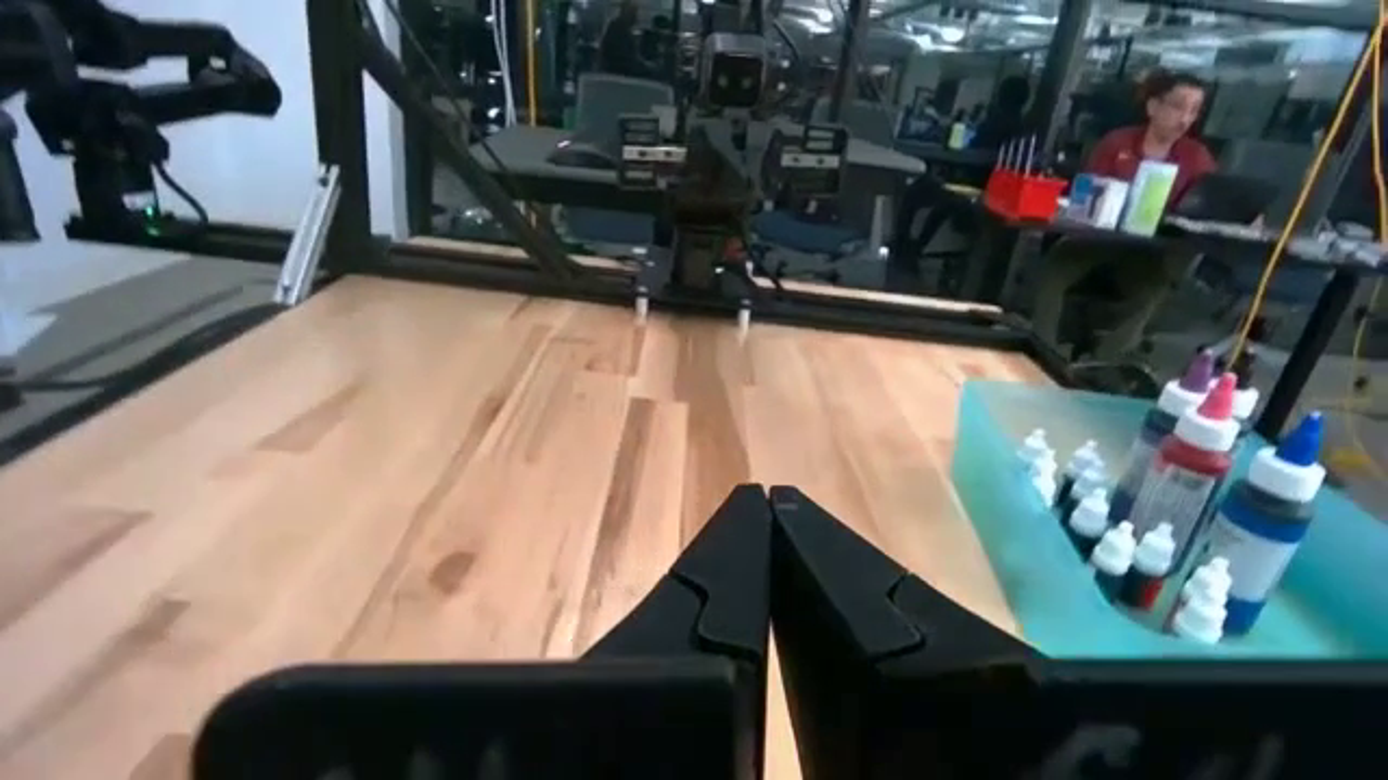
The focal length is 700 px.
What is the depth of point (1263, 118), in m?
3.293
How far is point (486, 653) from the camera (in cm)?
30.6
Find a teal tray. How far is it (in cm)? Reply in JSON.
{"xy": [1324, 620], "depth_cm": 38.8}
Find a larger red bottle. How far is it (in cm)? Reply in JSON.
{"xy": [1193, 462], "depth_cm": 38.5}
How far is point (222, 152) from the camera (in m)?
1.005
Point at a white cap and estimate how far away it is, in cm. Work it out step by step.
Pixel: (1111, 555)
Edges: (1103, 570), (1132, 527)
Size in pixels = √((1132 − 1103)² + (570 − 527)²) = 52 px
Real size ≈ 2.7 cm
Distance from the camera = focal length × real size ÷ size in pixels = 700 × 2.7 ÷ 52 = 36.3 cm
